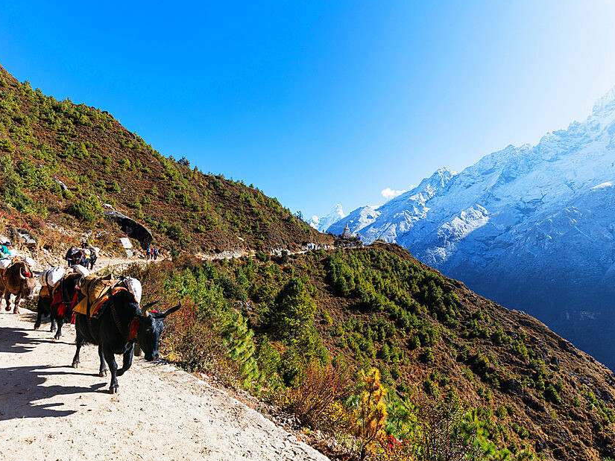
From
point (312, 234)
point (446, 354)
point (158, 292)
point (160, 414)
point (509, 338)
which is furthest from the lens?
point (312, 234)

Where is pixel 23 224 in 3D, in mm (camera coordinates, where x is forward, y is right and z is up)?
(14877, -16205, 330)

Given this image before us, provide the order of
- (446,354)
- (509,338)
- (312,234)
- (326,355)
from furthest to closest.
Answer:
(312,234)
(509,338)
(446,354)
(326,355)

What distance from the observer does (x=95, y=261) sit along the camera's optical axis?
15.7 metres

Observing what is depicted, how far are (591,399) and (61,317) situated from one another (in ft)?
153

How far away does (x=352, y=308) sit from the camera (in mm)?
27174

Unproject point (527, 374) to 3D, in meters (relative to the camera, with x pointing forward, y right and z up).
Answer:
(28.77, 22.26, -14.65)

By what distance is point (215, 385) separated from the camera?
5.29m

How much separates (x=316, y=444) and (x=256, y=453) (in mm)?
1053

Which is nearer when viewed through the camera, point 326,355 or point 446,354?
point 326,355

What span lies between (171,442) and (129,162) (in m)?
38.0

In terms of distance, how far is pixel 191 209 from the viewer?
33273 mm

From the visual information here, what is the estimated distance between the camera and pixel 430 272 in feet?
137

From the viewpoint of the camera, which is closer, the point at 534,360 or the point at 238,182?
the point at 534,360

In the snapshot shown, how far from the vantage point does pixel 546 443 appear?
71.7ft

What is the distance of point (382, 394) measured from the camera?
5.03 m

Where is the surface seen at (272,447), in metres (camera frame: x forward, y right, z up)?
(3.76, -0.50, -3.00)

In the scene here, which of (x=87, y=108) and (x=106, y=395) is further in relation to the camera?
(x=87, y=108)

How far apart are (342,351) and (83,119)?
42.9 m

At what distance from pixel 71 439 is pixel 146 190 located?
33773 mm

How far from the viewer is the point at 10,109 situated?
2658cm

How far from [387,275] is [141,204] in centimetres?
3156

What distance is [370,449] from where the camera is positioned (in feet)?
14.2
